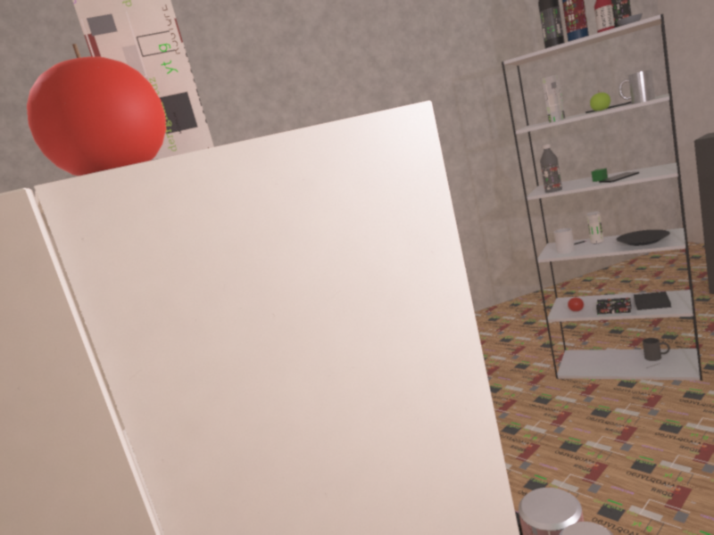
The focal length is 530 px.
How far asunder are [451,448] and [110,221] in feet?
0.99

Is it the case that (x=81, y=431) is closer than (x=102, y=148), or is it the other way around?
(x=81, y=431)

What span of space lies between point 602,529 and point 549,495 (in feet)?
0.27

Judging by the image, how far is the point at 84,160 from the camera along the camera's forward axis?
0.32 meters

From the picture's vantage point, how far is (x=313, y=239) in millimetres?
349

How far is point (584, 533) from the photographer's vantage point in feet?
1.69

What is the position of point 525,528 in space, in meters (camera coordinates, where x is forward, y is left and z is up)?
(0.576, -0.182, -0.283)

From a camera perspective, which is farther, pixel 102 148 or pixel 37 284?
pixel 102 148

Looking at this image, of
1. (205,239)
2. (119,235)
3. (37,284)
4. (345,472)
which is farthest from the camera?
(345,472)

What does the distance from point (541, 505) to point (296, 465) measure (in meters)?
0.36

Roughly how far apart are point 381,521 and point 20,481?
239mm

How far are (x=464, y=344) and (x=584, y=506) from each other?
1504mm

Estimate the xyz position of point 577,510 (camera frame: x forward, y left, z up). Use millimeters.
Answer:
(564, -235, -258)

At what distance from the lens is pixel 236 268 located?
323mm

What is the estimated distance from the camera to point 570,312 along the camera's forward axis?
2352mm

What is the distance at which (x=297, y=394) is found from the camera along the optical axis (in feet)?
1.15

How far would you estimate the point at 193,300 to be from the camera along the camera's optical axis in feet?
1.02

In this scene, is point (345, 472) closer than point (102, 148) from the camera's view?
No

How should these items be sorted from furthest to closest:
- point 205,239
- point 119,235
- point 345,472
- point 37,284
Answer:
point 345,472, point 205,239, point 119,235, point 37,284

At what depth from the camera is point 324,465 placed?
364 millimetres

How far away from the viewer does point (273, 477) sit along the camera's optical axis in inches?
13.58

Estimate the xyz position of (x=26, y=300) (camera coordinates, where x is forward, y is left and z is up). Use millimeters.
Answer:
(261, 163, -16)
